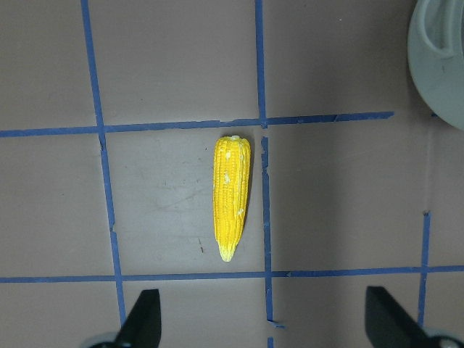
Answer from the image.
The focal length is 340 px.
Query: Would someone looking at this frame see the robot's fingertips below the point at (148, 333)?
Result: No.
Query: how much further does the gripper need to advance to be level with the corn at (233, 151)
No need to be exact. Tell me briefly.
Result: Still 29 centimetres.
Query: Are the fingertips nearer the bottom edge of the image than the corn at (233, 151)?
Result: Yes.
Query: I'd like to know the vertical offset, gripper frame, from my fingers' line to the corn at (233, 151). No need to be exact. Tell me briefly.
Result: Around 6 centimetres up, I think.
